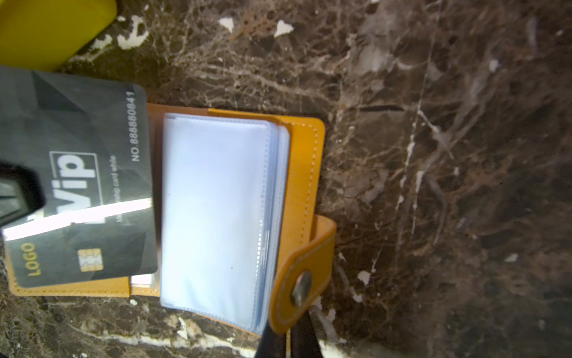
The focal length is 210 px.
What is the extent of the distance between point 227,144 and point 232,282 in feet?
0.20

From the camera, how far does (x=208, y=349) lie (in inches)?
4.79

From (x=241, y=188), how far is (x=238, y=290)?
4.7 centimetres

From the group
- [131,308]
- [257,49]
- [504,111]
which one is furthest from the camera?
[131,308]

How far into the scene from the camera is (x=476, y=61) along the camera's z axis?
3.09 inches

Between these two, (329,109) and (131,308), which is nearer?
(329,109)

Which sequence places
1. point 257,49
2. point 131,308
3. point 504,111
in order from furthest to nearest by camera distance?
point 131,308
point 257,49
point 504,111

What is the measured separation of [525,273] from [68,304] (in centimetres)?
27.1

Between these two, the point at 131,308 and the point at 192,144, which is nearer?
the point at 192,144

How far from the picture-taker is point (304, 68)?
94 millimetres

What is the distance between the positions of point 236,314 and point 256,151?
7.5cm

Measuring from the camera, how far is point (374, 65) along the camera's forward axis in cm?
8.7

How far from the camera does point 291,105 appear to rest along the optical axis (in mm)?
97

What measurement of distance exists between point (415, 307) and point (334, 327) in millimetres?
39

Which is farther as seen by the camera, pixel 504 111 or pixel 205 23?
pixel 205 23

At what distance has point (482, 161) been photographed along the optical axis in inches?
3.16

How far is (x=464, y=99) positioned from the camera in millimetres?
80

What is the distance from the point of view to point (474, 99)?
7.9 centimetres

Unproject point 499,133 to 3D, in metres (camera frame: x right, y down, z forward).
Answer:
(0.080, -0.016, 0.078)

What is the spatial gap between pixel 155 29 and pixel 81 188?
0.08 meters

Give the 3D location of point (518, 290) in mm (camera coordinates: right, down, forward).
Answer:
(93, 41, 80)

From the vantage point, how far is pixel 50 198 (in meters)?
0.09

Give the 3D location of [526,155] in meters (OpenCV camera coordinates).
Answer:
(0.089, -0.008, 0.077)
